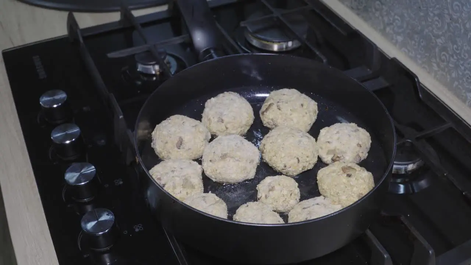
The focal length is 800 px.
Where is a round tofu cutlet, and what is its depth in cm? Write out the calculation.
Position in the image: (180, 138)
Edges: (152, 140), (210, 137)
Span in the image = sqrt((210 - 152)**2 + (140 - 137)**2) = 58 px
True span ~ 6.5 cm
Depth = focal length * true span / span in the image = 800 * 6.5 / 58 = 89.7 cm
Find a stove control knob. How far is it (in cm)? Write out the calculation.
Position in the image: (100, 228)
Edges: (95, 209), (104, 249)
Span in the image = sqrt((104 - 95)**2 + (249 - 209)**2) = 41 px
True span ~ 4.2 cm
Depth = focal length * true span / span in the image = 800 * 4.2 / 41 = 82.0 cm
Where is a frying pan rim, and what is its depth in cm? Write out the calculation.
Position in the image: (269, 224)
Edges: (135, 139), (395, 151)
Span in the image = sqrt((395 - 135)**2 + (151 - 139)**2) = 260 px
True span ~ 25.3 cm
Depth = focal length * true span / span in the image = 800 * 25.3 / 260 = 77.8 cm
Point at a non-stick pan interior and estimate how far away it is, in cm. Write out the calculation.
Position in the image: (260, 132)
Edges: (141, 143), (380, 145)
Span in the image = sqrt((380 - 141)**2 + (145 - 143)**2) = 239 px
True span ~ 27.4 cm
Depth = focal length * true span / span in the image = 800 * 27.4 / 239 = 91.7 cm
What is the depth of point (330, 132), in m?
0.891
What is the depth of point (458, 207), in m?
0.857
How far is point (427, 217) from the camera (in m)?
0.848
